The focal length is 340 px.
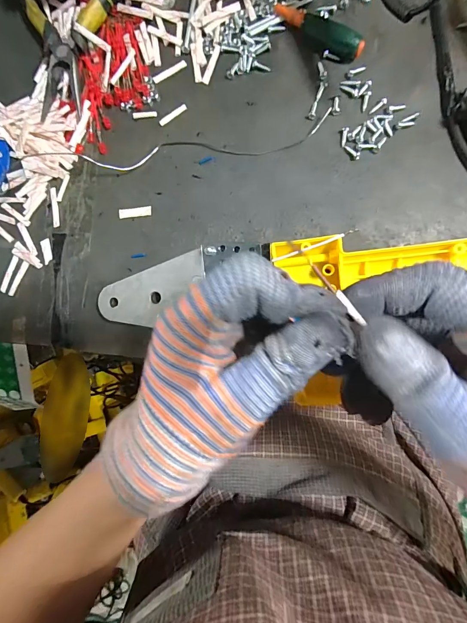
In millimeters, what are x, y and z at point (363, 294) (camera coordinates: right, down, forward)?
(55, -7, 144)

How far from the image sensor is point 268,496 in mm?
297

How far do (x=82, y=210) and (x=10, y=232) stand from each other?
0.228 feet

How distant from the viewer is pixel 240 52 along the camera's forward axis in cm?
26.5

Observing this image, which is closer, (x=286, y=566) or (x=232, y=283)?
(x=232, y=283)

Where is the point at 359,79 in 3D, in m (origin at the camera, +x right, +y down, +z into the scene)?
(0.097, -0.181, 0.258)

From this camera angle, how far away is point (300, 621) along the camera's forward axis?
0.581 feet

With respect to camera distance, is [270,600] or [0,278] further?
[0,278]

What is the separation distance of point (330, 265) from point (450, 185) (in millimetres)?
112

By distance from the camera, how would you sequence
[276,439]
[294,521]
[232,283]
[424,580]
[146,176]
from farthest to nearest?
[276,439] > [146,176] > [294,521] > [424,580] > [232,283]

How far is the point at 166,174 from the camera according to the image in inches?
10.68

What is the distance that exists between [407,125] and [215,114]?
15.0 centimetres

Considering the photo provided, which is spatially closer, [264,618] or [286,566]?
[264,618]

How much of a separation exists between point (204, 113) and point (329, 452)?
318 mm

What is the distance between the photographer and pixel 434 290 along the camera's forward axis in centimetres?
13.3

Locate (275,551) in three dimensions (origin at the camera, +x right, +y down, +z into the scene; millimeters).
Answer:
(26, 149, 216)

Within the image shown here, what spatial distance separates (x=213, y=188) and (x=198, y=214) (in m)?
0.03

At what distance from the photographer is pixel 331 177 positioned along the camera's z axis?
10.21 inches

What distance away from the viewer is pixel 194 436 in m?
0.14

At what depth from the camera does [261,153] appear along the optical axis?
0.27 metres

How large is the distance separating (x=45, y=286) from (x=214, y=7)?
273 mm

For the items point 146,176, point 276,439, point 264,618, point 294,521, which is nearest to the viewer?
point 264,618

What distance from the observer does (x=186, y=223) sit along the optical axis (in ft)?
0.89
